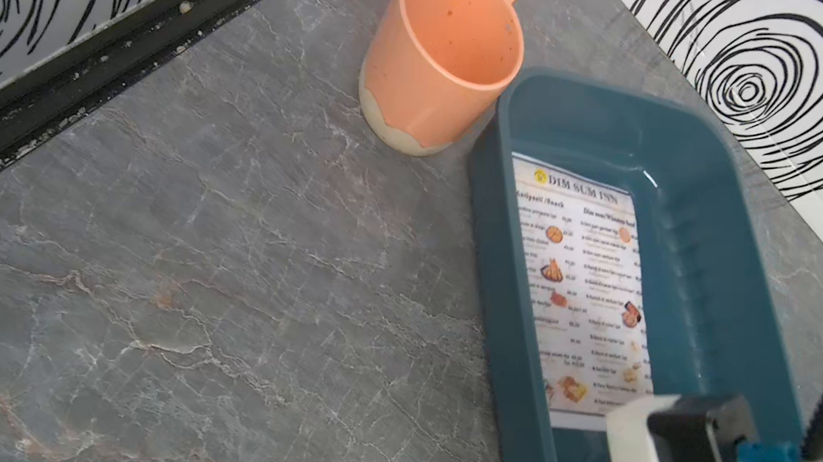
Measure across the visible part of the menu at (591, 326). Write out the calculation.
Actual size ≈ 19.3 cm
Endpoints: (571, 173), (603, 414)
Size in pixels = √((603 − 571)² + (414 − 173)²) = 243 px
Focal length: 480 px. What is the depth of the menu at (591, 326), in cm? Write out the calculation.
Distance = focal length × actual size / size in pixels = 480 × 19.3 / 243 = 38.1 cm
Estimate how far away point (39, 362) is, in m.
0.248
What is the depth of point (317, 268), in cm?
31.9
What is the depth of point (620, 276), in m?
0.414
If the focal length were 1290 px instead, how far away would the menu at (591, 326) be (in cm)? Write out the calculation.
Distance = focal length × actual size / size in pixels = 1290 × 19.3 / 243 = 102.5 cm
